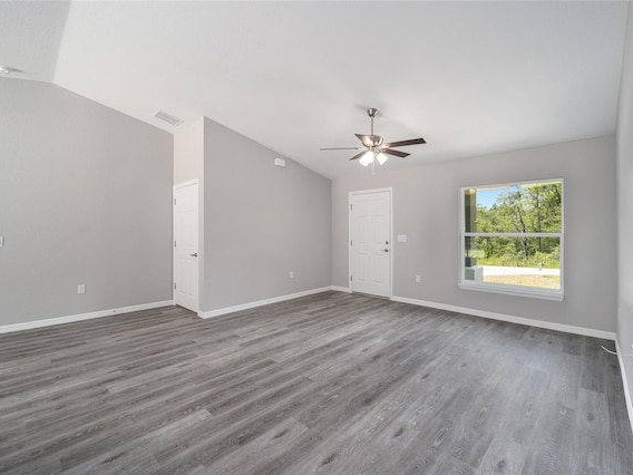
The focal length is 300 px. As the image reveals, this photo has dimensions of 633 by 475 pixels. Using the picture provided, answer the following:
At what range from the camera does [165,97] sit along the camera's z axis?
4223 mm

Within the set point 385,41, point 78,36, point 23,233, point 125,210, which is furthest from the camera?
point 125,210

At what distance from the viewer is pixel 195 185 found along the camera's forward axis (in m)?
4.87

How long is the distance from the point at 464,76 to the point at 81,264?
5.60m

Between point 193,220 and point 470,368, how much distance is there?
14.3 ft

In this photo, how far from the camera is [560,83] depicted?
8.86ft

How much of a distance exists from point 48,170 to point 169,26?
3.03 m

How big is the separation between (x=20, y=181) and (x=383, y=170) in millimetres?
5510

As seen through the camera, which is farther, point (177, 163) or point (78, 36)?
point (177, 163)

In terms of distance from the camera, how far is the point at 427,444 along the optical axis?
1813 millimetres

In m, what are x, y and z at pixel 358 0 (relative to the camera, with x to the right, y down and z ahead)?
(0.32, -1.78, 2.23)

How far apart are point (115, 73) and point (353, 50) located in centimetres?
305

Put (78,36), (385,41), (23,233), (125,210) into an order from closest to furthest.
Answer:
1. (385,41)
2. (78,36)
3. (23,233)
4. (125,210)

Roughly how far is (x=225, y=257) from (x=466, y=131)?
395 centimetres

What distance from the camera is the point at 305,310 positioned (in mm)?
4963

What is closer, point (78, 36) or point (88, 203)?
point (78, 36)

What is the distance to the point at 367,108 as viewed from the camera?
3.67 meters

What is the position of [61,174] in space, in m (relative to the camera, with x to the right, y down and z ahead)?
(-3.68, -0.91, 4.48)

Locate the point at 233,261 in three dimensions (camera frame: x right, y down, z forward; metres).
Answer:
(-1.35, 0.40, 4.97)

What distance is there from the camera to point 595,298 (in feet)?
11.7

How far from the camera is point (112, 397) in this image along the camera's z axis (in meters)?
2.44

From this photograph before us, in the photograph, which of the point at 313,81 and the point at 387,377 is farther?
the point at 313,81

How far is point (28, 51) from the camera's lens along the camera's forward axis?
140 inches
